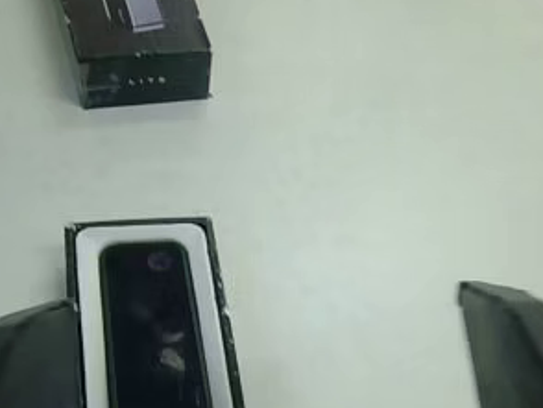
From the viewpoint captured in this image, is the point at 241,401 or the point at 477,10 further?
the point at 477,10

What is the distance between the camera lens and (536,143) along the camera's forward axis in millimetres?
284

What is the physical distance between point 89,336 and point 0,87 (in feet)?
0.419

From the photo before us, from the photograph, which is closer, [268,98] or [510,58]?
[268,98]

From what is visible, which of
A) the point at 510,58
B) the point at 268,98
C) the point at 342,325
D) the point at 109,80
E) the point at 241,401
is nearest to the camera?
the point at 241,401

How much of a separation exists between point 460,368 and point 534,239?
0.261 ft

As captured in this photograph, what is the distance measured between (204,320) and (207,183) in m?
0.075

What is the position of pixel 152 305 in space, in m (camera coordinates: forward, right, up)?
(0.172, -0.038, -0.032)

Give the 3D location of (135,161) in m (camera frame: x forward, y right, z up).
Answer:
(0.232, -0.055, 0.016)

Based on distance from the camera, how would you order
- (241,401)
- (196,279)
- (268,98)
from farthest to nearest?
(268,98)
(196,279)
(241,401)

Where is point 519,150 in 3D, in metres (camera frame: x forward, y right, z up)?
(0.279, 0.122, 0.026)

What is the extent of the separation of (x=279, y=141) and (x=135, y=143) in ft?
0.202

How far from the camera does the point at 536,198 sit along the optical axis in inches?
10.33

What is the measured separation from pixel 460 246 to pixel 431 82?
0.097 m

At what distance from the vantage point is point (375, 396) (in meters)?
0.190

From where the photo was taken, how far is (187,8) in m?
0.250

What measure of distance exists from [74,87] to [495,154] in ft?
0.636

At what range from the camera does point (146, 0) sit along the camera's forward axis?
0.247 metres

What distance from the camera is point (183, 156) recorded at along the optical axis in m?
0.238

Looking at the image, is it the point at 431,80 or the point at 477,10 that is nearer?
the point at 431,80

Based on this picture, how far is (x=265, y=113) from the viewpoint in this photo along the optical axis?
26.1cm

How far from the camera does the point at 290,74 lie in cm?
27.8

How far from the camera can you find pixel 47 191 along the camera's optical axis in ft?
0.708
